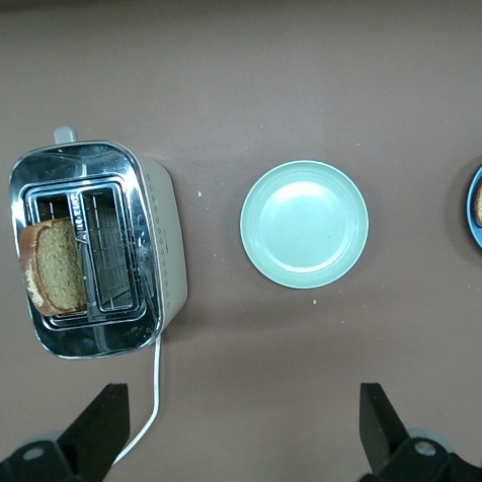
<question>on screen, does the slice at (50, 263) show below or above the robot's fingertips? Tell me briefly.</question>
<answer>In the image, the slice at (50, 263) is above the robot's fingertips.</answer>
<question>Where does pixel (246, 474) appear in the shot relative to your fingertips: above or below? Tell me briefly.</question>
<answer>In the shot, pixel (246, 474) is below the fingertips.</answer>
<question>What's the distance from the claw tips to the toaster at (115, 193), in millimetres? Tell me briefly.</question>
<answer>337 mm in a straight line.</answer>
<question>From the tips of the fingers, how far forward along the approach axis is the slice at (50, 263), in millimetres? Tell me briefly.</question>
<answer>Around 255 mm to go.</answer>
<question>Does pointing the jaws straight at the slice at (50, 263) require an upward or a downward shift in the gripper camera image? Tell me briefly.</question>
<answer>Move the hand up.</answer>
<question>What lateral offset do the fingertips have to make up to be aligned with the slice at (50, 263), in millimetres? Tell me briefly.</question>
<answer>Should be 226 mm left.</answer>
